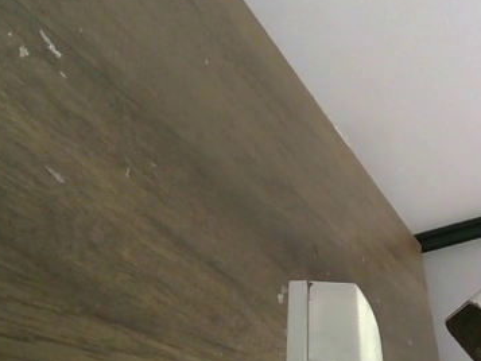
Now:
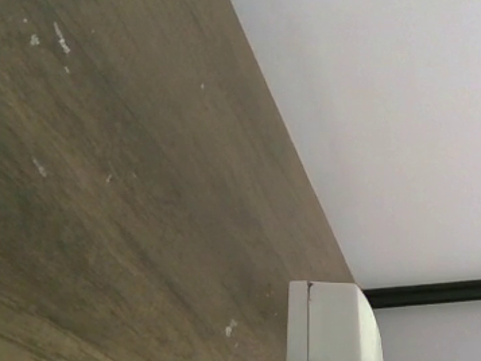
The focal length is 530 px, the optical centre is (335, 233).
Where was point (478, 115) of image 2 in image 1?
out of view
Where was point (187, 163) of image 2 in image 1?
[206, 142]
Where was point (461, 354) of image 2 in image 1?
out of view
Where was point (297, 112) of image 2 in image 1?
[312, 68]
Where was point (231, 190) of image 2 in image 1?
[257, 160]
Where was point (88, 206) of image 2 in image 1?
[112, 203]
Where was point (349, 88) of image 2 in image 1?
[360, 31]
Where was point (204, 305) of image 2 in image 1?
[250, 277]
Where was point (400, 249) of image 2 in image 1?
[447, 186]
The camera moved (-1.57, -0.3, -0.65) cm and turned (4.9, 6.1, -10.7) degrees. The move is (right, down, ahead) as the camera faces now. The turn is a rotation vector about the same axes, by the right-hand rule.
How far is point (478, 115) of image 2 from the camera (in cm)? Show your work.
In image 1: out of view, so can't triangulate
Depth ≈ 65.0 cm
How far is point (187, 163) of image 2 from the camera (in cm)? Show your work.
In image 1: (206, 142)
Lens distortion: small
Corrected for the turn = (206, 142) rotated by (-4.9, -6.1, 10.7) degrees = (162, 158)
Disparity in x = 162 − 187 = -25 px
Pixels from centre = 162 − 335 = -173 px
Depth = (focal length × move right − pixels from centre × move ahead) ÷ disparity = (530 × (-1.57) − (-173) × (-0.65)) ÷ (-25) = (-832.1 − 112.45) ÷ (-25) = -944.55 ÷ (-25) = 37.8 cm
